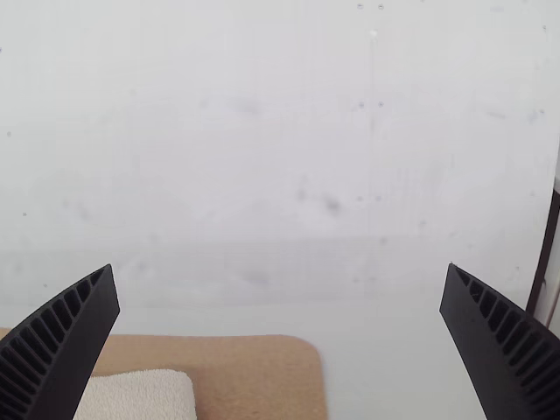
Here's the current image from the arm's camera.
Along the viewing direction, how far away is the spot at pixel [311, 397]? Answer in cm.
37.5 centimeters
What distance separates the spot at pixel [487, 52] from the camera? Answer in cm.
62.9 centimeters
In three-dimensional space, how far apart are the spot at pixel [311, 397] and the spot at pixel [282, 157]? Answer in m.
0.386 meters
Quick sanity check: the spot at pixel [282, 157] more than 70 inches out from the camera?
no
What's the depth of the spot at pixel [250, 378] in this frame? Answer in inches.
15.7 inches
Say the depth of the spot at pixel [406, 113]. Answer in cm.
66.4 centimeters
